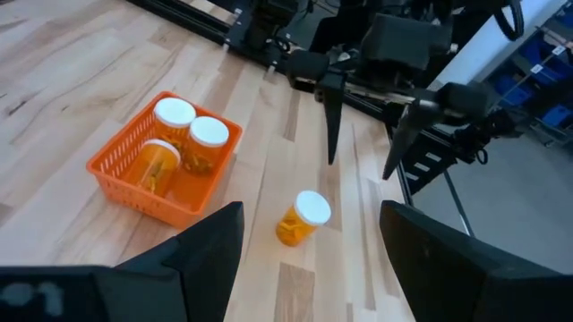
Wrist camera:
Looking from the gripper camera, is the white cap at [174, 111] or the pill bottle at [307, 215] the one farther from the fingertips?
The white cap

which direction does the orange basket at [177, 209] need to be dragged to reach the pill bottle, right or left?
Right

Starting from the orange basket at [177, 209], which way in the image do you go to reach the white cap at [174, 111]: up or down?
Up

